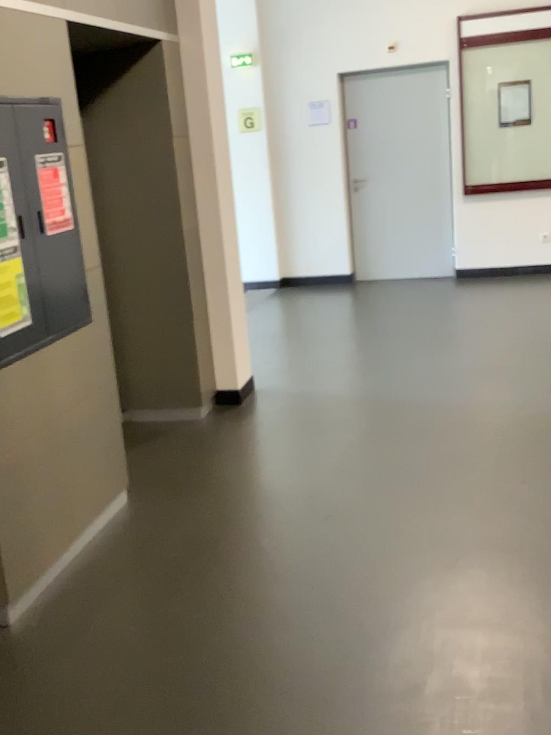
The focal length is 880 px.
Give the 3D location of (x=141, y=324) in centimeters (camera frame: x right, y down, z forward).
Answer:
(-76, -24, 493)

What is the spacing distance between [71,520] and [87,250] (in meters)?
1.12

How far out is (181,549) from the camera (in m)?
3.50

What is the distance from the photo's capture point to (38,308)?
3271 millimetres

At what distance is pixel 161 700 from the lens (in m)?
2.58

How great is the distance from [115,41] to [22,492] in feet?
7.76

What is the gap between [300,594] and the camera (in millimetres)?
3090

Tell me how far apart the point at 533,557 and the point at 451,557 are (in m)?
0.29

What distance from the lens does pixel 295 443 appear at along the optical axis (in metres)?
4.55

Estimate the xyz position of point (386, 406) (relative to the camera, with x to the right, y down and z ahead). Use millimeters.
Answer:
(621, 216, 4969)

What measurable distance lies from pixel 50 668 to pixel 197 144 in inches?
119

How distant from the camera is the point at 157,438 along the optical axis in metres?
4.77

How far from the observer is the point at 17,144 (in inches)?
123

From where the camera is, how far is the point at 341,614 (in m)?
2.94

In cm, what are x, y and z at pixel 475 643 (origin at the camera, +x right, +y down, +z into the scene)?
(61, 84, 273)

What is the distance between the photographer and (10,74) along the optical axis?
9.98 feet
